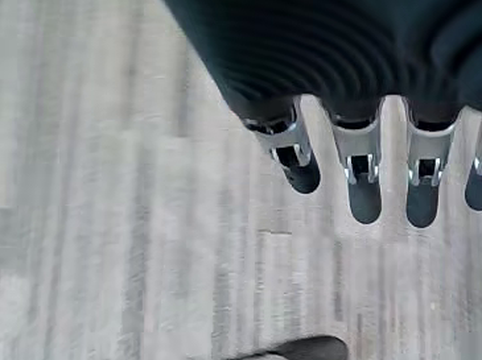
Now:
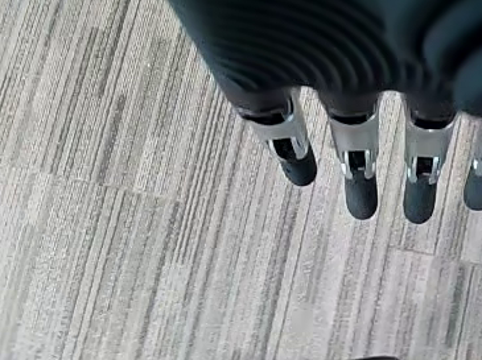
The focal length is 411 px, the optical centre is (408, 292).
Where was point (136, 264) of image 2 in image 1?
out of view
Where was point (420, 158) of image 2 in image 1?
on the gripper
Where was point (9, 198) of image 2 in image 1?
out of view
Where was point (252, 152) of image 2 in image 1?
[85, 158]
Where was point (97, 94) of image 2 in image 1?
out of view
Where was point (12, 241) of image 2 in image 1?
out of view
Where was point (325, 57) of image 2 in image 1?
on the gripper
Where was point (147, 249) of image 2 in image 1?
out of view
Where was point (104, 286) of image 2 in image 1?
out of view
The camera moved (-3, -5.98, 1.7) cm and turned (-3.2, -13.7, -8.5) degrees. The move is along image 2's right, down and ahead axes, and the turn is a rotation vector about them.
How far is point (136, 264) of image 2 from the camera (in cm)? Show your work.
In image 1: out of view, so can't triangulate
Depth by eye ~ 60.8 cm
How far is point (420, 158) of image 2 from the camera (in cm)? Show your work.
In image 1: it moves with the camera, so can't triangulate
Depth by eye ~ 17.1 cm
